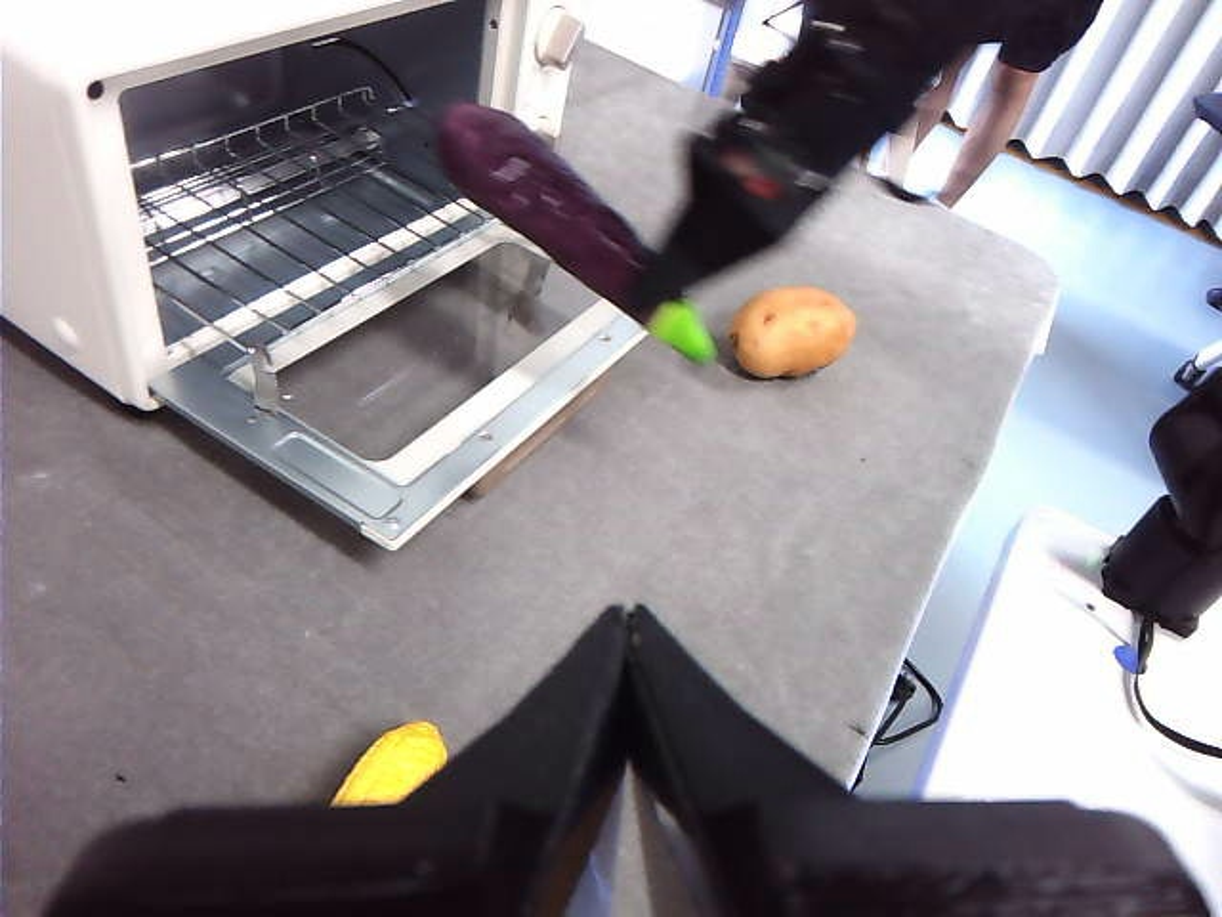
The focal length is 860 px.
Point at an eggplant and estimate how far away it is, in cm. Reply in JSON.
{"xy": [545, 203], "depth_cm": 40.1}
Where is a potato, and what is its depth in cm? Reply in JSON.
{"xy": [793, 333], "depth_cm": 58.8}
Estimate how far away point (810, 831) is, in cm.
5.4
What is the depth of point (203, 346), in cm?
45.6
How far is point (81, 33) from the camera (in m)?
0.342
